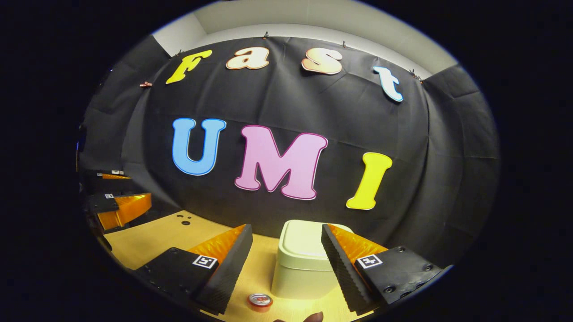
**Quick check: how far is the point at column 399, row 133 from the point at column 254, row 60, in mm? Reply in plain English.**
The distance is about 817 millimeters.

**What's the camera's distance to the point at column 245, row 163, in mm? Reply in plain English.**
Roughly 576 millimeters.

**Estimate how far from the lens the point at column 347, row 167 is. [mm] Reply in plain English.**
Looks like 551 millimeters.

